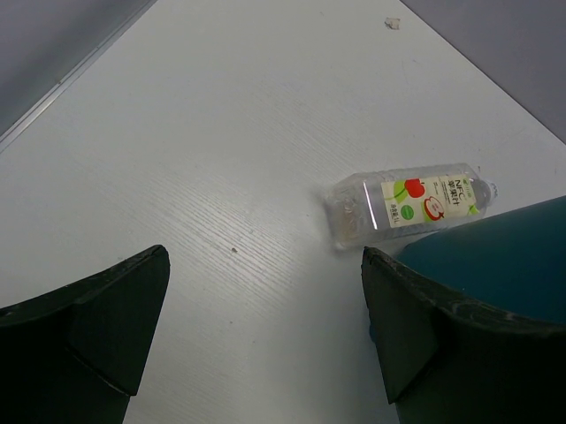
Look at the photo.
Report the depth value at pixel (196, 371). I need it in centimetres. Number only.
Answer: 35.8
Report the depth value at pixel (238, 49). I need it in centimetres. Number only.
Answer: 44.6
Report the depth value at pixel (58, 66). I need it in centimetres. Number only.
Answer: 37.8
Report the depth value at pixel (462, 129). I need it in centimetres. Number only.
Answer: 54.0
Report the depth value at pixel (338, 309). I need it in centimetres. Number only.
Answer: 41.9
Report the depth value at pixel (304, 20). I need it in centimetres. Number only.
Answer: 48.7
